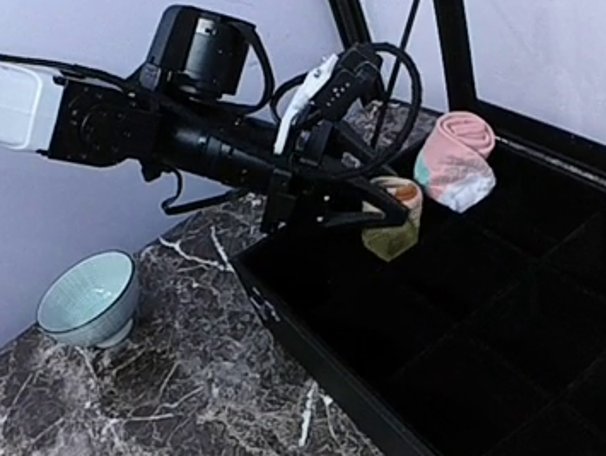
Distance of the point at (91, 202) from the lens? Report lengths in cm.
Approximately 68.0 cm.
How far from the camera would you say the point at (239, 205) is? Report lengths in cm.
That's 68.5 cm.
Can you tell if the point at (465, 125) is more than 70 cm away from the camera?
Nope.
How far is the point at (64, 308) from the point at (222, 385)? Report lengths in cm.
Close to 19.9 cm.
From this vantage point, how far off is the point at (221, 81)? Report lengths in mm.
Roughly 404 mm from the viewpoint.
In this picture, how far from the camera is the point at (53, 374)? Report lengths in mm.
The depth is 545 mm.
